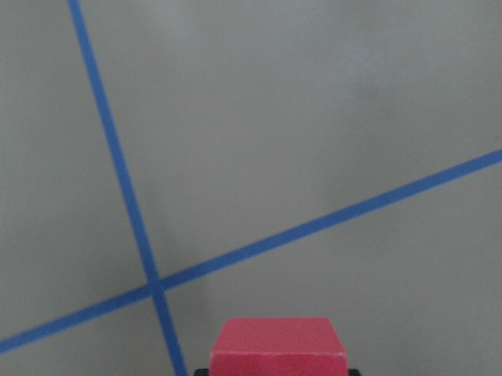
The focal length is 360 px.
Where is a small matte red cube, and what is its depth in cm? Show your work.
Pixel: (299, 346)
Opposite edges: (213, 346), (342, 346)
Apparent span = 342 - 213 = 129 px
Actual span ≈ 4.9 cm
Depth = focal length × actual span / apparent span = 360 × 4.9 / 129 = 13.7 cm
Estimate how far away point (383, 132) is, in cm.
30.3
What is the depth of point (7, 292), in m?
0.283
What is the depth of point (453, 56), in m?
0.316
